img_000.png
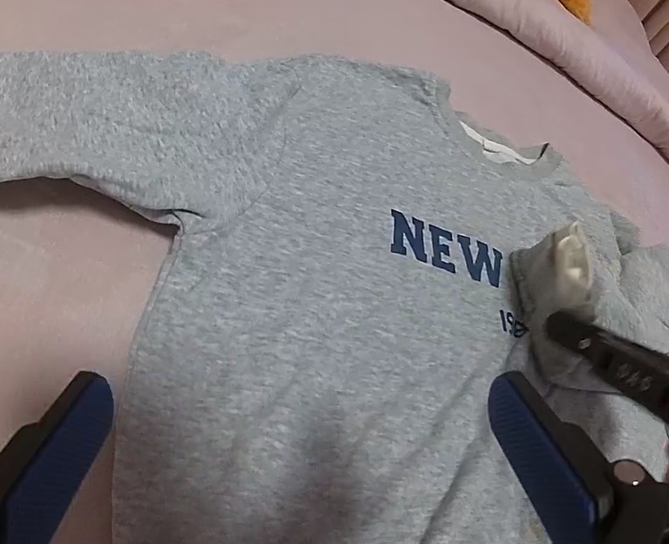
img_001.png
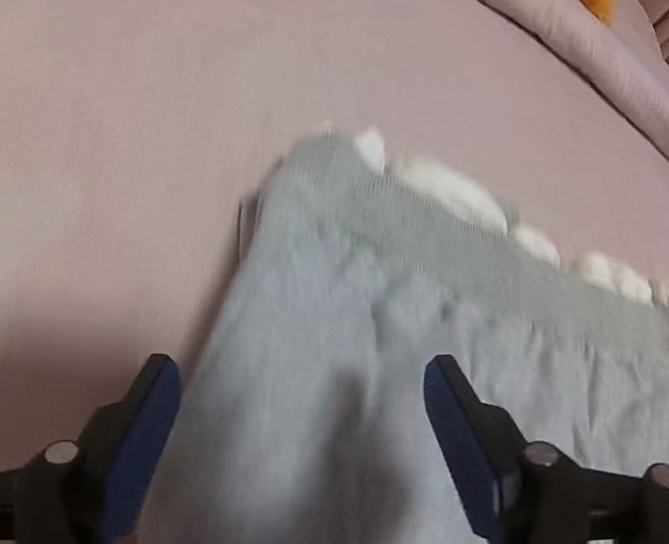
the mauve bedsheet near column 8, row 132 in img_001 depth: 15.5 cm
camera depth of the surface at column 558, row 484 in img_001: 6.9 cm
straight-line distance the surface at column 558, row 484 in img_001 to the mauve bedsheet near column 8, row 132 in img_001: 22.5 cm
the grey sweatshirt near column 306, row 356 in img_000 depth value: 21.3 cm
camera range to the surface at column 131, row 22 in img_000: 27.6 cm
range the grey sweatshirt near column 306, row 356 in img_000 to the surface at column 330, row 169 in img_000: 12.4 cm
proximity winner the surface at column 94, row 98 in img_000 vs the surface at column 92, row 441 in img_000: the surface at column 92, row 441 in img_000
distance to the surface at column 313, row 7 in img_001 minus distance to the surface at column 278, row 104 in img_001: 6.8 cm
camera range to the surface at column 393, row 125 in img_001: 27.1 cm
